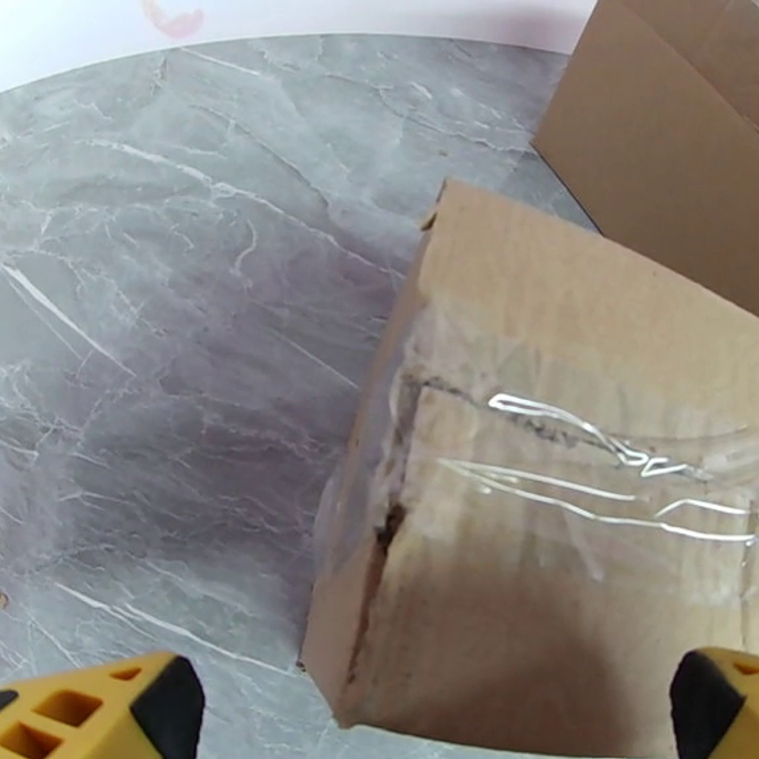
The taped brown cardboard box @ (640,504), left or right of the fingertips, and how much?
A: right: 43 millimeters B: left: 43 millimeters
A
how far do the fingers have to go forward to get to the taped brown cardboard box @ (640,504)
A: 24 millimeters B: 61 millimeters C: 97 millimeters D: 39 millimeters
D
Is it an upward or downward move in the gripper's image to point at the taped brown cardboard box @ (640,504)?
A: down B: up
B
